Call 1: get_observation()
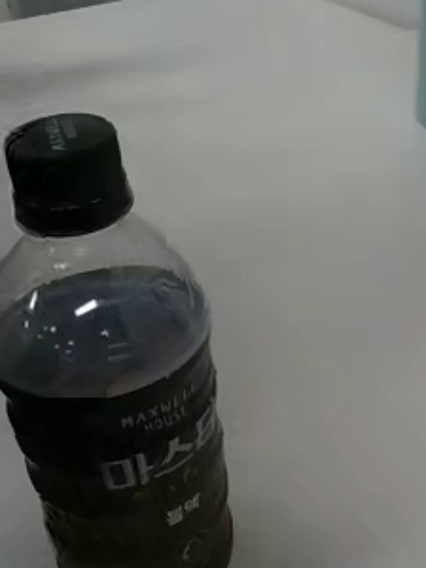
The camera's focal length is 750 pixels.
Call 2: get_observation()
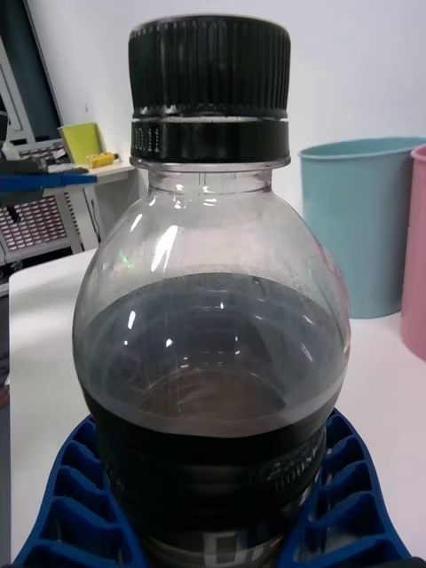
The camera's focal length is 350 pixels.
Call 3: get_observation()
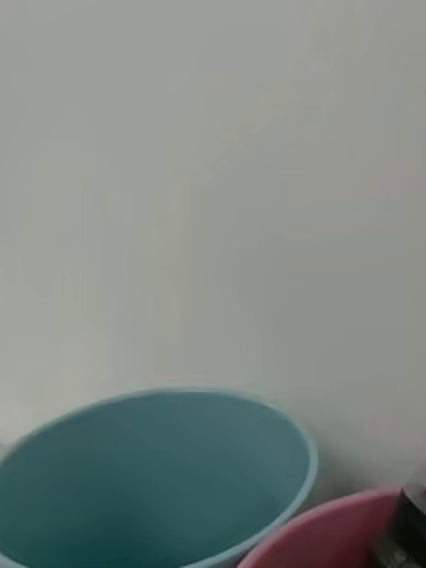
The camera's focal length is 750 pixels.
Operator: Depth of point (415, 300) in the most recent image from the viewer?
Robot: 334 millimetres
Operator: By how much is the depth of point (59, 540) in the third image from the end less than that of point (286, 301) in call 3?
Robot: 141 millimetres
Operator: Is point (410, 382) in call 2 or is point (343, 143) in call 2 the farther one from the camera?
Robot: Point (343, 143) in call 2
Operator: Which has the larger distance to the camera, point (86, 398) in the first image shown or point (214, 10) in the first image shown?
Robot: Point (214, 10) in the first image shown
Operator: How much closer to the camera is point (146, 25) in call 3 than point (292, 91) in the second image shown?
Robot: 238 millimetres
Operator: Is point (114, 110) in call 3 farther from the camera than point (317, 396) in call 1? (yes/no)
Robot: Yes
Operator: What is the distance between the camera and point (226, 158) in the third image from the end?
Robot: 624 millimetres
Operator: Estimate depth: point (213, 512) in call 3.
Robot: 424 millimetres
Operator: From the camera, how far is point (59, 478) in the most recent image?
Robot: 406 millimetres
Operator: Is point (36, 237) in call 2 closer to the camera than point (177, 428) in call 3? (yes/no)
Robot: No
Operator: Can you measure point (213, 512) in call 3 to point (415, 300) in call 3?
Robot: 179 millimetres
